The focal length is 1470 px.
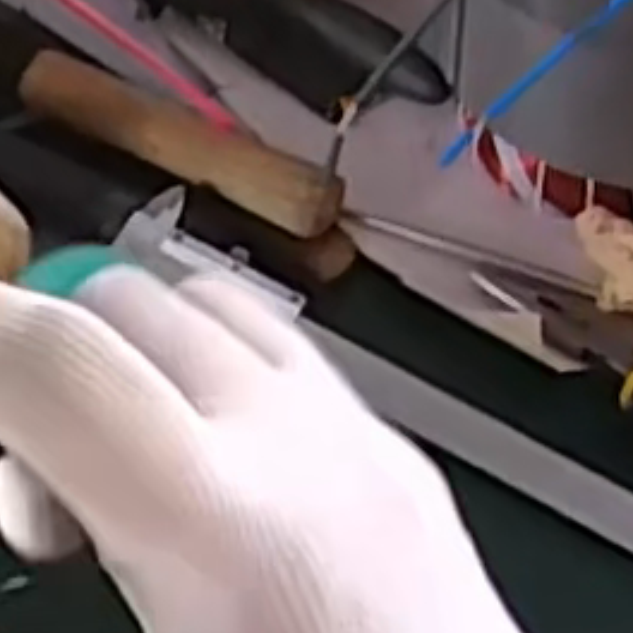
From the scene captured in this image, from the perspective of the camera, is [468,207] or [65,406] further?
[468,207]

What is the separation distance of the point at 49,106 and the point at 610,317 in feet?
0.71

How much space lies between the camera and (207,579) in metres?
0.20

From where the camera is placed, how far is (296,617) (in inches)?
8.13

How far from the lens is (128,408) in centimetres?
20.2

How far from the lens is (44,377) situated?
200 mm

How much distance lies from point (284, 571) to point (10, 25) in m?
0.40

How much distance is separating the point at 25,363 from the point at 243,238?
1.025 ft

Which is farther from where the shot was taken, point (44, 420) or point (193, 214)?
point (193, 214)

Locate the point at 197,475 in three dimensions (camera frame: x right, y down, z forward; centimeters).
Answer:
(-1.6, 2.2, 20.3)

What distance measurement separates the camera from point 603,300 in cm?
48.6

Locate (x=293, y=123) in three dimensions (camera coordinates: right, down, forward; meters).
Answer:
(-0.009, -0.075, 0.565)

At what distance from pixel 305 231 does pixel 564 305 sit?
9.1 cm

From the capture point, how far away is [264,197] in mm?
503

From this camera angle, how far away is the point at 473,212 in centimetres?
54.6

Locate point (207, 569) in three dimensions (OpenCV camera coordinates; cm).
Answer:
(-1.5, 3.4, 20.4)

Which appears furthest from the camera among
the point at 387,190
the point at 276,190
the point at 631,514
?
the point at 387,190

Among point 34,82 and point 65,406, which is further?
point 34,82

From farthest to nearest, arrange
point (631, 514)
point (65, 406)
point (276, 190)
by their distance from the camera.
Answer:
point (276, 190)
point (631, 514)
point (65, 406)

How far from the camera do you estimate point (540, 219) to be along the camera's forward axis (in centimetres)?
53.3

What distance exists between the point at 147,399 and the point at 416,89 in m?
0.38

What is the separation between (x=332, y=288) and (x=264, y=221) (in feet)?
0.11

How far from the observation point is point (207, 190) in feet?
1.69
